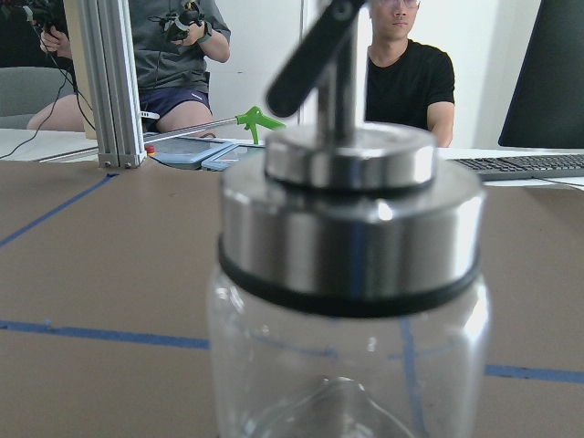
Q1. What's the range from the camera to the point at [89, 42]? [centimetres]
A1. 58.5

Q2. I'm wondering how far the point at [270, 254] is from the point at [89, 42]. [centimetres]
A2. 47.4

Q3. So how far is the point at [514, 377] from the point at [58, 371]? [centimetres]
A3. 29.1

Q4. Judge whether the point at [338, 217] lies more than 58 centimetres away from the camera.
A4. no

Q5. From this vantage point, how far off is the point at [270, 254]? [centimetres]
A5. 30.1

Q6. What is the distance between the camera and the point at [116, 213]? [centimetres]
A6. 50.6

Q7. Verify: the point at [520, 276] has smaller depth from the camera than the point at [58, 371].
A7. no

